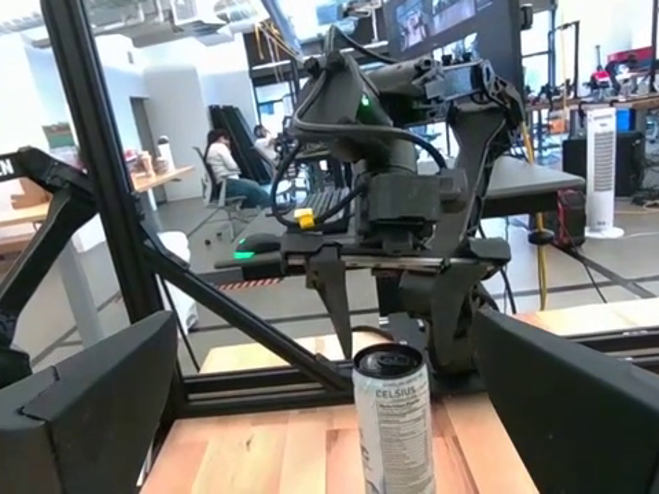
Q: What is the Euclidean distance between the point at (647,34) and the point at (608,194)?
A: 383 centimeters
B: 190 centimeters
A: B
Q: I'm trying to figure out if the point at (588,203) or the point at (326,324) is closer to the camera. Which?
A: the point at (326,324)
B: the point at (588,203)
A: A
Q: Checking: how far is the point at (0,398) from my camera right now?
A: 6 centimeters.
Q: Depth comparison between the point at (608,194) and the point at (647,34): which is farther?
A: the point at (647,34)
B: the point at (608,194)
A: A
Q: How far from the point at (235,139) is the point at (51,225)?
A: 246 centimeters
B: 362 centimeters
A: B
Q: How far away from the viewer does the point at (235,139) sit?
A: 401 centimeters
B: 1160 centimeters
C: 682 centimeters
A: A
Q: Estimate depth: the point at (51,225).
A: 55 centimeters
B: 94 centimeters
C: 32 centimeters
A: A
